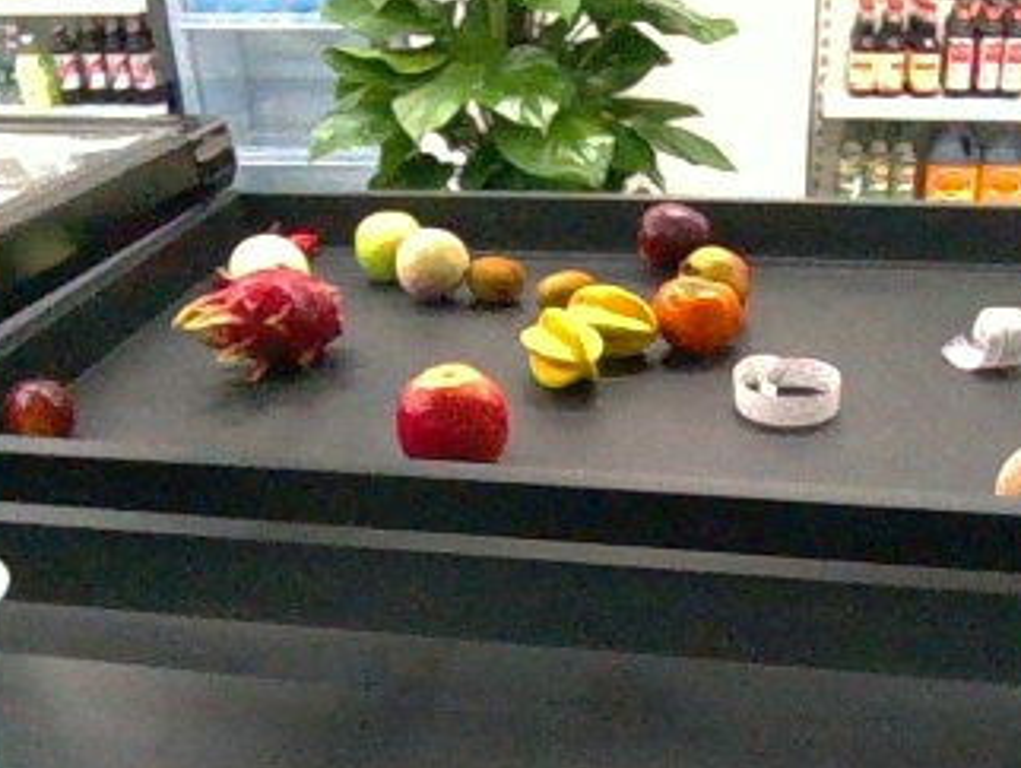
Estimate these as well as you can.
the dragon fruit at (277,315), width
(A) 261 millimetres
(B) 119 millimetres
(B) 119 millimetres
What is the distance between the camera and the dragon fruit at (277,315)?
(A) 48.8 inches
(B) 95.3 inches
(A) 48.8 inches
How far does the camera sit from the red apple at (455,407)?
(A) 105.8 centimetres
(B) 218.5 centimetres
(A) 105.8 centimetres
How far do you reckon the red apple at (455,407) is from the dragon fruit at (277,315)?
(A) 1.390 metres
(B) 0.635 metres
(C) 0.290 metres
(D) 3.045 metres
(C) 0.290 metres
